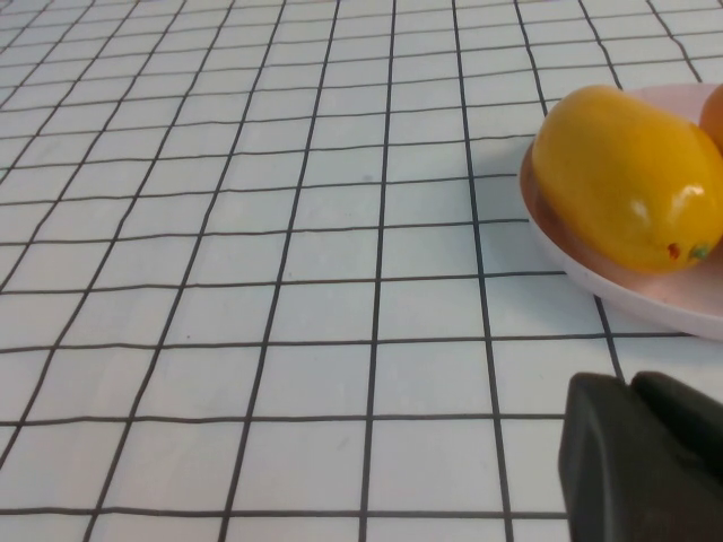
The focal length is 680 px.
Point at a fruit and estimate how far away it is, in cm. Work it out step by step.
Position in the image: (628, 174)
Opposite edges: (599, 253), (662, 110)
Size in pixels = sqrt((662 - 599)^2 + (253 - 110)^2) = 156 px
Real size ≈ 6.6 cm
Distance from the camera = focal length * real size / size in pixels = 680 * 6.6 / 156 = 28.8 cm
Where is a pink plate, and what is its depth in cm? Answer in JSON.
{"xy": [676, 307], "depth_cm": 25.7}
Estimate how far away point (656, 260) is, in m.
0.27
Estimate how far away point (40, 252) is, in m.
0.38
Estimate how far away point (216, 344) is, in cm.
30.7
